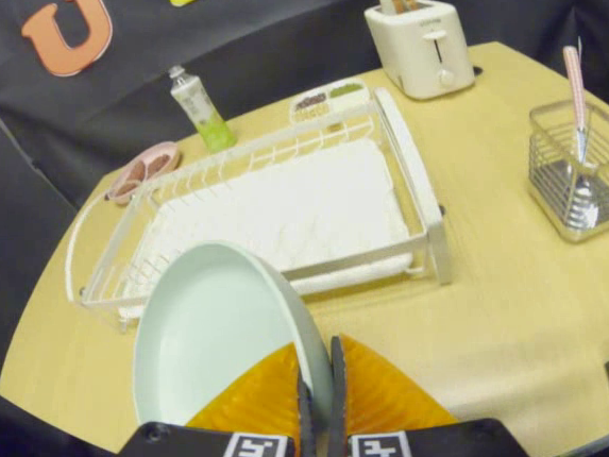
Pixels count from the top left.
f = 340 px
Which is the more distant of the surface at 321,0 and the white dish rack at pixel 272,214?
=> Ranking the surface at 321,0 and the white dish rack at pixel 272,214 by depth, the farther comes out as the surface at 321,0.
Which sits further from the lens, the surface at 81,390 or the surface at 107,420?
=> Depth comparison of the surface at 107,420 and the surface at 81,390: the farther is the surface at 81,390.
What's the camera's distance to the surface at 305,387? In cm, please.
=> The camera is separated from the surface at 305,387 by 10.7 cm.
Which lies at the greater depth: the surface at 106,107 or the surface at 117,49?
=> Of the surface at 106,107 and the surface at 117,49, the one with the larger depth is the surface at 106,107.
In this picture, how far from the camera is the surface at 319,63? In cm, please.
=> The surface at 319,63 sits 73.1 cm from the camera.
